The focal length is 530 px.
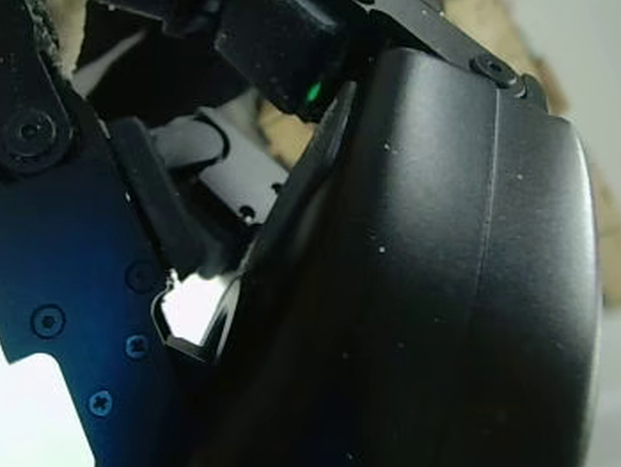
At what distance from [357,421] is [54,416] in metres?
0.381

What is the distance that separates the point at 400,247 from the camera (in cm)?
6.2

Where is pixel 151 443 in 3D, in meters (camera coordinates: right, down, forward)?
(-0.020, 0.026, 0.067)

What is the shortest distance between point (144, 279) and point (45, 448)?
0.353 meters

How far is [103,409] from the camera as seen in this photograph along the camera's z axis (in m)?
0.066

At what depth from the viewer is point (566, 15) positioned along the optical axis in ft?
9.470

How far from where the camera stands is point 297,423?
5.7 centimetres

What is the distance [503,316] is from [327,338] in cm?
2.0

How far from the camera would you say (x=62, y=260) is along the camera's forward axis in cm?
6.7

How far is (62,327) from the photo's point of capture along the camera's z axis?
0.066 metres

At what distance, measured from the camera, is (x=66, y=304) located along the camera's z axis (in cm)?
6.6

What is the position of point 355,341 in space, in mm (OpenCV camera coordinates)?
(4, 11, 58)

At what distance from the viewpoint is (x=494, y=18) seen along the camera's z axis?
2.707 meters

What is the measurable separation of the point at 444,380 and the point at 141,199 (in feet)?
0.139

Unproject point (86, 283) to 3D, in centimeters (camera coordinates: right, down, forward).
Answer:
(-2.9, 0.7, 6.7)

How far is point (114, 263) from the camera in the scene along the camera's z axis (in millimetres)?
68
